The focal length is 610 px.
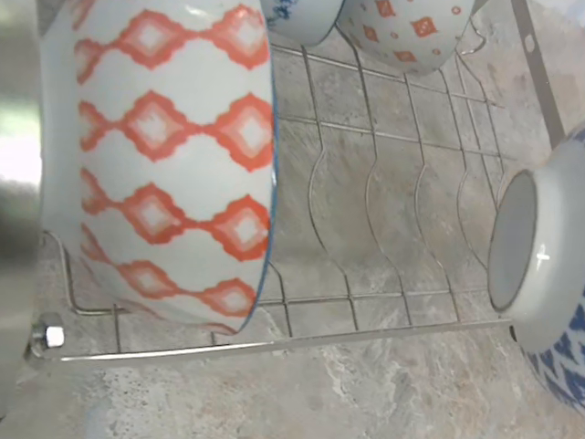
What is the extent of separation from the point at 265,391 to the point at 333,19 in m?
0.161

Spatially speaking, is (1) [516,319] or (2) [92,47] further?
(1) [516,319]

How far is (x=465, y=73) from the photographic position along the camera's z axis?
0.479 meters

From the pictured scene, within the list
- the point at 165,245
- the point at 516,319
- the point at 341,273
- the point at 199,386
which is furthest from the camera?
the point at 341,273

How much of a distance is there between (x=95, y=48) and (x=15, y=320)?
0.065m

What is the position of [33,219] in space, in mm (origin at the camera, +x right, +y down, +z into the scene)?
(-51, 1, 145)

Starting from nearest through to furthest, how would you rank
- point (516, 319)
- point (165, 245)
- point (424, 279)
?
point (165, 245) < point (516, 319) < point (424, 279)

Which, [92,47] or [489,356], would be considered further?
[489,356]

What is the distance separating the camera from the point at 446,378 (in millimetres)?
354

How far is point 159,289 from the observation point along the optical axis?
0.183 metres

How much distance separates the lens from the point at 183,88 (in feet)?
0.542

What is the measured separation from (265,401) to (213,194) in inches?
6.15

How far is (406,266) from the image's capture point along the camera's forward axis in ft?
1.222

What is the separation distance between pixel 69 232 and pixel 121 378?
10.5 cm

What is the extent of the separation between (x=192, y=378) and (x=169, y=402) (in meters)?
0.014

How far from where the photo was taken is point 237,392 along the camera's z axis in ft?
0.961

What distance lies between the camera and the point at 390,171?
0.398 meters

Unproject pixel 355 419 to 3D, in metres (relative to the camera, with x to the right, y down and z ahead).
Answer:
(0.033, 0.099, 0.315)

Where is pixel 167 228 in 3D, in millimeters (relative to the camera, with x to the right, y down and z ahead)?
(-30, 3, 170)

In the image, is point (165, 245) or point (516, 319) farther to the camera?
point (516, 319)

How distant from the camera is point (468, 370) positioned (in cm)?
36.5

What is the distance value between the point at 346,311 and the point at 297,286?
31 mm

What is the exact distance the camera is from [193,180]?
0.166 m
